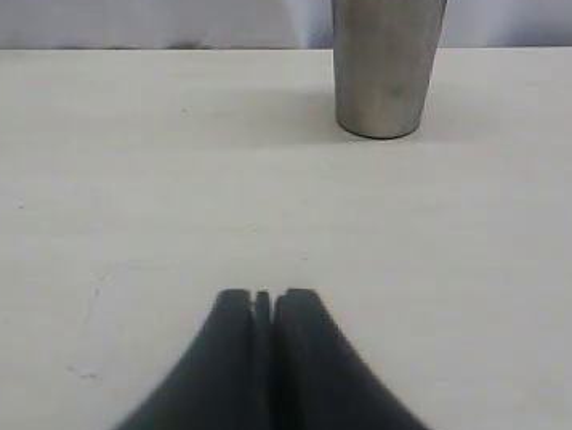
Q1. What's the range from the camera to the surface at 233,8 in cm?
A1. 65.3 cm.

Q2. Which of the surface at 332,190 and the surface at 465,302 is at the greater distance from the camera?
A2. The surface at 332,190.

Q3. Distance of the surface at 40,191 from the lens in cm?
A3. 49.0 cm.

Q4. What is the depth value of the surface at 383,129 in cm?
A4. 54.5 cm.

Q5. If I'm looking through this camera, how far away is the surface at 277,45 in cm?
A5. 67.4 cm.

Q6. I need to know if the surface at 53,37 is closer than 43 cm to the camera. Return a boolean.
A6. False

